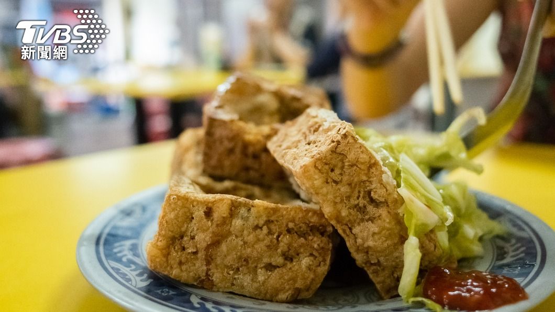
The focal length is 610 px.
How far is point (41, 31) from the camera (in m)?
0.277
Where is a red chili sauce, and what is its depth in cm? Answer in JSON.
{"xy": [470, 288], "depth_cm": 18.4}
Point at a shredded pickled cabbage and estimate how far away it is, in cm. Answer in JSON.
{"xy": [433, 196], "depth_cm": 20.8}
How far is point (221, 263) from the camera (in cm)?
19.9
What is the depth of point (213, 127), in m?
0.245
